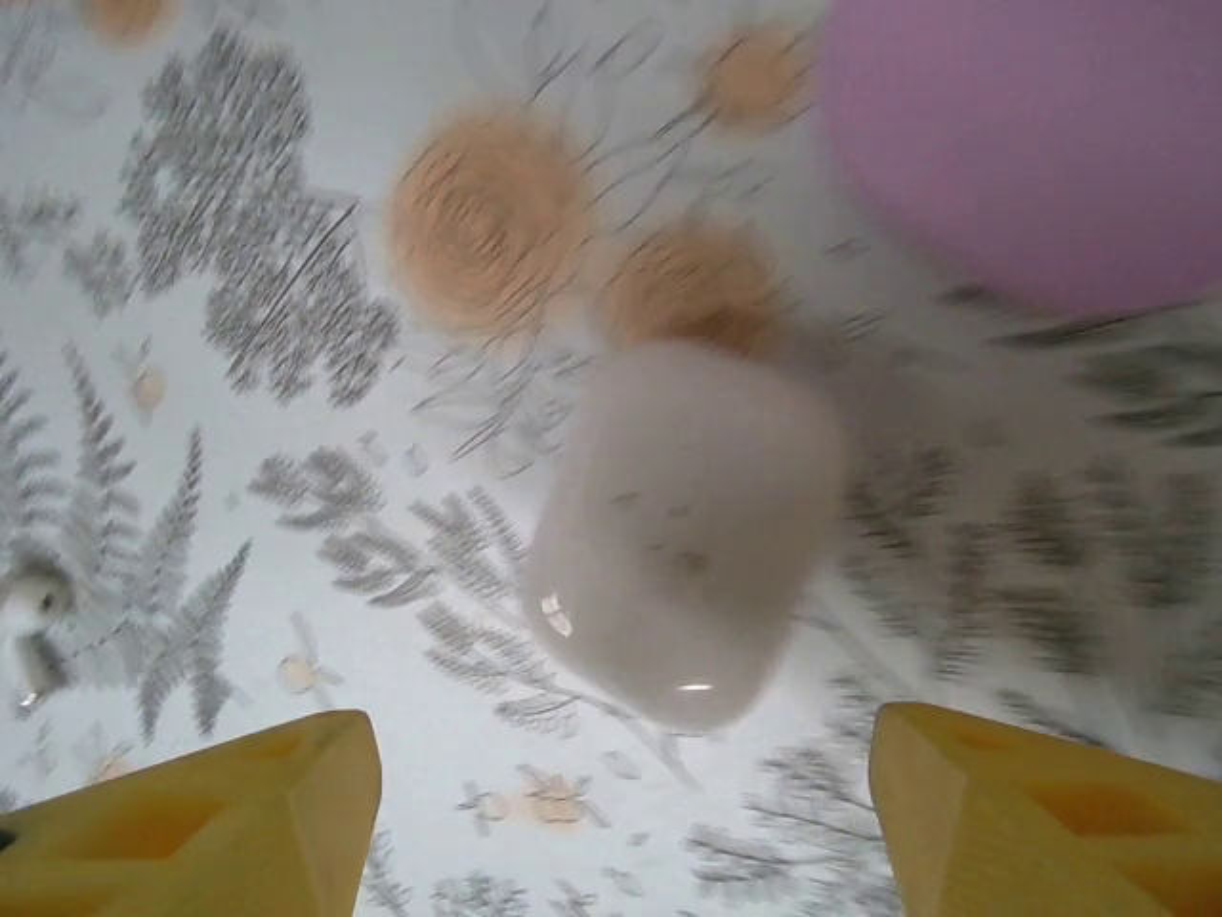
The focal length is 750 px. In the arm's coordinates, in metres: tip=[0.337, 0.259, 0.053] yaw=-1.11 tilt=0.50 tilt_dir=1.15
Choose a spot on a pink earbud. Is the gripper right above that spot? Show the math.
Pink earbud: pixel (1032, 136)
Going straight down, the gripper lands at: (699, 644)
Error right in the picture ≈ 0.048 m
Error up in the picture ≈ 0.073 m
Picture right, in the arm's axes = (cos(yaw), sin(yaw)) = (cos(-1.11), sin(-1.11)) = (0.445, -0.896)
Picture up, in the arm's axes = (-sin(yaw), cos(yaw)) = (0.896, 0.445)
Move = error right × picture right + error up × picture up = 0.048 × (0.445, -0.896) + 0.073 × (0.896, 0.445) = (0.087, -0.011) m
New position = tip + move = (0.337, 0.259) + (0.087, -0.011) = (0.424, 0.248) m
Distance to move = √(0.087² + (-0.011)²) = 0.088 m
Lined up (within 0.02 m)? 0.088 ≥ 0.02, so no
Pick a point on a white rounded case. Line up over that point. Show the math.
White rounded case: pixel (690, 537)
Going straight down, the gripper lands at: (699, 644)
Error right in the picture ≈ 0.003 m
Error up in the picture ≈ 0.022 m
Picture right, in the arm's axes = (cos(yaw), sin(yaw)) = (cos(-1.11), sin(-1.11)) = (0.445, -0.896)
Picture up, in the arm's axes = (-sin(yaw), cos(yaw)) = (0.896, 0.445)
Move = error right × picture right + error up × picture up = 0.003 × (0.445, -0.896) + 0.022 × (0.896, 0.445) = (0.021, 0.007) m
New position = tip + move = (0.337, 0.259) + (0.021, 0.007) = (0.358, 0.266) m
Distance to move = √(0.021² + 0.007²) = 0.022 m
Lined up before moving (within 0.02 m)? 0.022 ≥ 0.02, so no
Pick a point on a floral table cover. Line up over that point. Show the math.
Floral table cover: pixel (249, 249)
Going straight down, the gripper lands at: (699, 644)
Error right in the picture ≈ -0.096 m
Error up in the picture ≈ 0.077 m
Picture right, in the arm's axes = (cos(yaw), sin(yaw)) = (cos(-1.11), sin(-1.11)) = (0.445, -0.896)
Picture up, in the arm's axes = (-sin(yaw), cos(yaw)) = (0.896, 0.445)
Move = error right × picture right + error up × picture up = -0.096 × (0.445, -0.896) + 0.077 × (0.896, 0.445) = (0.026, 0.120) m
New position = tip + move = (0.337, 0.259) + (0.026, 0.120) = (0.363, 0.379) m
Distance to move = √(0.026² + 0.120²) = 0.123 m
Lined up before moving (within 0.02 m)? 0.123 ≥ 0.02, so no
